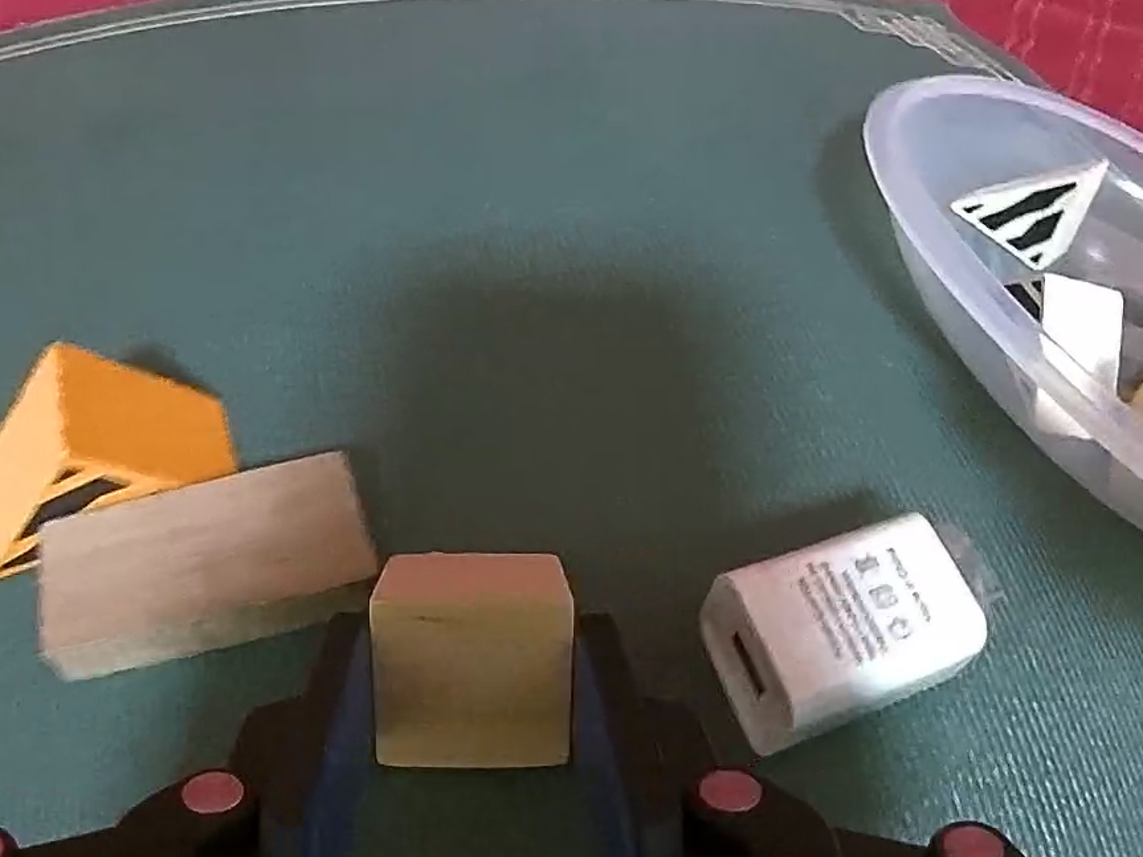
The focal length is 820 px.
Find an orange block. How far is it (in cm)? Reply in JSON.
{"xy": [98, 454], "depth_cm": 13.1}
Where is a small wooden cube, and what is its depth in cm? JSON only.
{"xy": [472, 660], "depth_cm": 11.5}
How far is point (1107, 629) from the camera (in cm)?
13.7
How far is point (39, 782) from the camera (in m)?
0.11
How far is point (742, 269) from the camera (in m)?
0.21
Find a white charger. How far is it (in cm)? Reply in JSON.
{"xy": [846, 633], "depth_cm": 11.6}
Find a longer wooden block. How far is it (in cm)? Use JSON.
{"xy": [207, 563], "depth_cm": 12.9}
